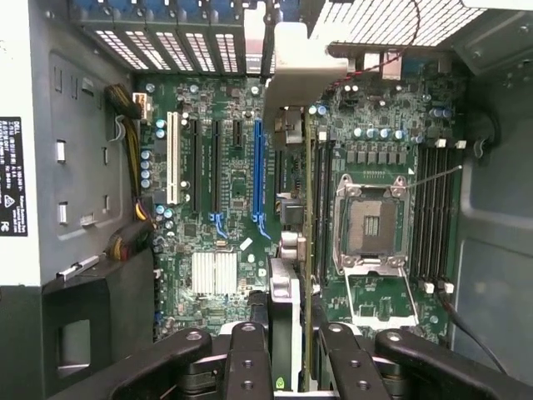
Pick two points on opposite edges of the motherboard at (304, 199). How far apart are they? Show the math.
True size ≈ 30.6 cm
Edge pixels: (152, 198), (457, 202)
Size in the image = √((457 - 152)² + (202 - 198)²) = 305 px
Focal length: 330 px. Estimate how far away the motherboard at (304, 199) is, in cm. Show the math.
Depth = focal length · true size / size in the image = 330 · 30.6 / 305 = 33.1 cm
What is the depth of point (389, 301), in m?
0.340
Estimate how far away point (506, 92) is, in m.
0.275
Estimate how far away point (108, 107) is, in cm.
26.6
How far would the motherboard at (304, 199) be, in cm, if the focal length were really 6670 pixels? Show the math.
Depth = focal length · true size / size in the image = 6670 · 30.6 / 305 = 669.2 cm
